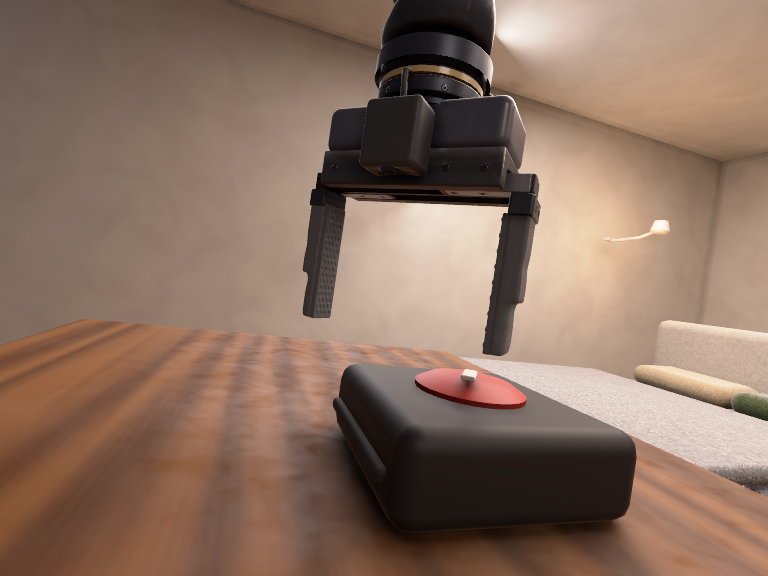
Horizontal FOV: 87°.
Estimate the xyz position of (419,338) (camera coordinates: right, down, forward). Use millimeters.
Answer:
(288, 410, 3296)

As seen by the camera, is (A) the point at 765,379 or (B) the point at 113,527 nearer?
(B) the point at 113,527

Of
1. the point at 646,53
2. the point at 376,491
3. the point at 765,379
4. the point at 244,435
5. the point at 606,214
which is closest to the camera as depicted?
the point at 376,491

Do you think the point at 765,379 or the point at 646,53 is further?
the point at 646,53

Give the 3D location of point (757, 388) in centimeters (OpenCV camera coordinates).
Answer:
(233.3, 62.8, 253.6)

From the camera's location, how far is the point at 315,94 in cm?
294.4

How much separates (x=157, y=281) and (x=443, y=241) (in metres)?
2.112

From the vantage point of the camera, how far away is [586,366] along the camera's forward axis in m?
3.831

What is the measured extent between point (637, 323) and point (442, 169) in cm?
453.0

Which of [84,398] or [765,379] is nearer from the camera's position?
[84,398]

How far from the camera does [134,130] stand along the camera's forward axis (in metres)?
2.613

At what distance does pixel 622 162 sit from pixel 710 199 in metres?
1.222

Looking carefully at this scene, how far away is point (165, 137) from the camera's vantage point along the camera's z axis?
2.669 metres

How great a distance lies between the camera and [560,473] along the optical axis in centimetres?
19.8

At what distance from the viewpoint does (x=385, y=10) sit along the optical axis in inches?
103.18

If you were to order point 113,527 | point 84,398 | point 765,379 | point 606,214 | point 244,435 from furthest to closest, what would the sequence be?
point 606,214 > point 765,379 > point 84,398 > point 244,435 > point 113,527

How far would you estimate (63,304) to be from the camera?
254.8 centimetres

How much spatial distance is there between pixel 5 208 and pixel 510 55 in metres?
3.427

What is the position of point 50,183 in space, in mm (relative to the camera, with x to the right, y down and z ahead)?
(-2049, -642, 2494)

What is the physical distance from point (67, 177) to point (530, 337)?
3.631 meters

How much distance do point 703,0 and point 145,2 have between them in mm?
3279

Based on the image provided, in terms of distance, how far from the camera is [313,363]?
503mm

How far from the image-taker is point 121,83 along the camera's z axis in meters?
2.578
